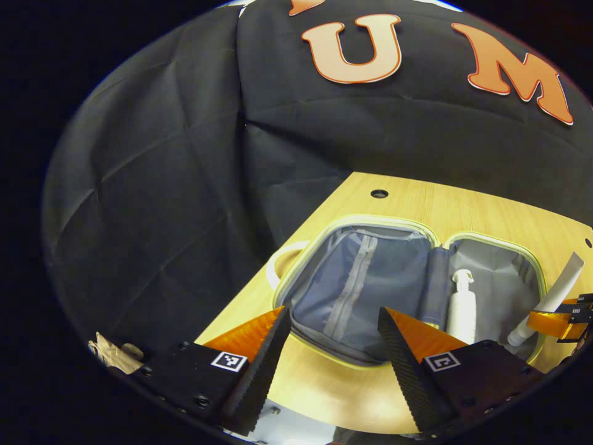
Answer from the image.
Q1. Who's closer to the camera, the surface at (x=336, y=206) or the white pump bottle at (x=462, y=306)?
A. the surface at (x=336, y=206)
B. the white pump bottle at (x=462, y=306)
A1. B. the white pump bottle at (x=462, y=306)

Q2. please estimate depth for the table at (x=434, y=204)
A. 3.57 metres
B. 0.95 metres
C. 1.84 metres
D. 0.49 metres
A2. D. 0.49 metres

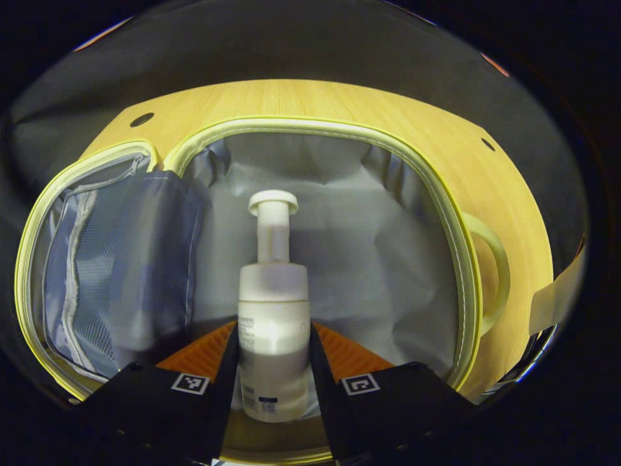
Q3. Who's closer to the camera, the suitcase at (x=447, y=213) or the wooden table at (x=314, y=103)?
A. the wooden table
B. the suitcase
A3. B. the suitcase

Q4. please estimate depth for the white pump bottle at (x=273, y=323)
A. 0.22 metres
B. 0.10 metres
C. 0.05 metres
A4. B. 0.10 metres

